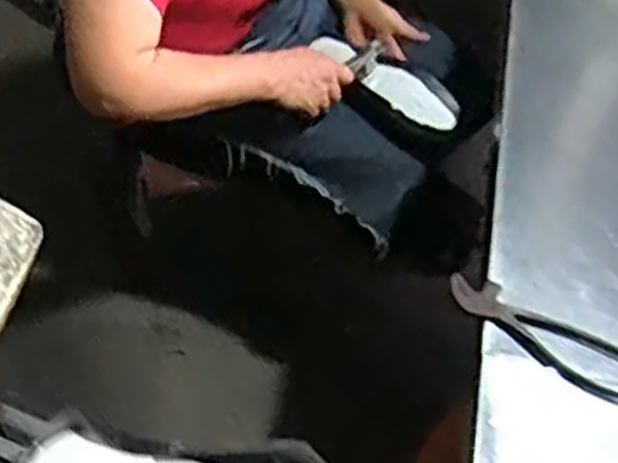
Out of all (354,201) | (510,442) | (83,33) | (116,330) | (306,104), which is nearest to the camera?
(510,442)

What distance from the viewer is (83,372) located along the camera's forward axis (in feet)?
4.975

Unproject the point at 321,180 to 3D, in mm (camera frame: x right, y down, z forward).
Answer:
(14, -73, 1215)

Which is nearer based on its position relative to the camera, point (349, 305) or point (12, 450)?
point (12, 450)

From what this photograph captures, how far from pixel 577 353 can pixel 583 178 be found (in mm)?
233

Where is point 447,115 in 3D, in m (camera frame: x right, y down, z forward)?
(0.187, -0.159, 1.185)

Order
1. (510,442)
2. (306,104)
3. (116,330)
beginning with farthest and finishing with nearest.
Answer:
(116,330) → (306,104) → (510,442)

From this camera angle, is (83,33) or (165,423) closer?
(83,33)

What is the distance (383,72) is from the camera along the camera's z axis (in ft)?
3.987

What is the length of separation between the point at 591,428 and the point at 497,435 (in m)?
0.091

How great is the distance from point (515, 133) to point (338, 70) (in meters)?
0.256

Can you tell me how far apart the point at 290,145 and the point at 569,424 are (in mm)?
591

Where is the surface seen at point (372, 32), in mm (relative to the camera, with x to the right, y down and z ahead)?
(89, -297, 1277)

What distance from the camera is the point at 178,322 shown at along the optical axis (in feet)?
4.917

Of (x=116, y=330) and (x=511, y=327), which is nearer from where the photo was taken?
(x=511, y=327)

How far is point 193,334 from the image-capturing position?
4.925 feet

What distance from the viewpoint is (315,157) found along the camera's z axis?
124.4 centimetres

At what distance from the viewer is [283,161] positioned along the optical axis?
3.955ft

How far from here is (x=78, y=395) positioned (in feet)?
4.967

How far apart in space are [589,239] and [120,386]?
3.066ft

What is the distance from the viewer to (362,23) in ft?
4.207

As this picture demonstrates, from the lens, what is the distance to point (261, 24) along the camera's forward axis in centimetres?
117.0

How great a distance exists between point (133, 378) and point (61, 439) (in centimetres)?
110.5
